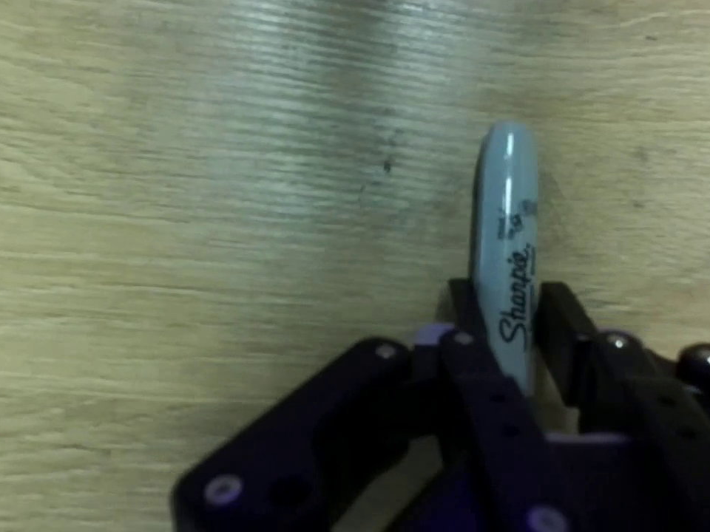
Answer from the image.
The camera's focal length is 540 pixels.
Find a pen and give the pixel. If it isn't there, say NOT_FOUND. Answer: (506, 214)
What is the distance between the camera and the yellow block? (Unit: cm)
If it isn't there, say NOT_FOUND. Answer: NOT_FOUND
